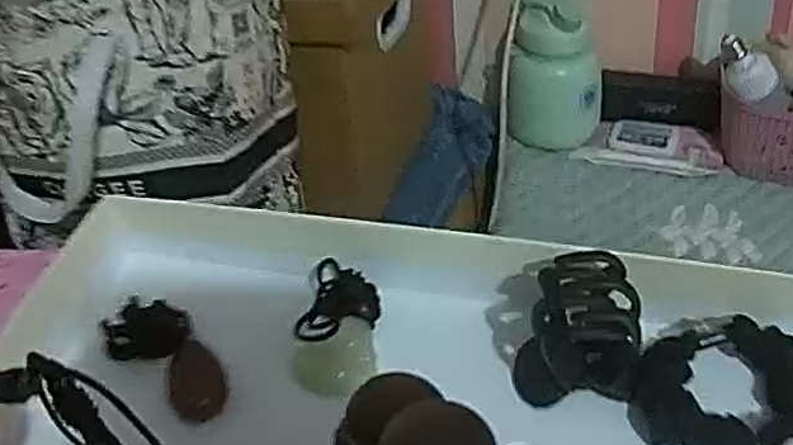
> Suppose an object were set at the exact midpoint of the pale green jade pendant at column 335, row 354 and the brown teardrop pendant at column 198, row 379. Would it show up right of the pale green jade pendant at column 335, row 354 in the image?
No.
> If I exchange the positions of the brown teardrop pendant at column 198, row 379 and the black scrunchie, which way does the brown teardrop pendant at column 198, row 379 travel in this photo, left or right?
Right.
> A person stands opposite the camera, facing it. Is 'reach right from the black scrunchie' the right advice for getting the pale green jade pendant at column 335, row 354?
Yes.
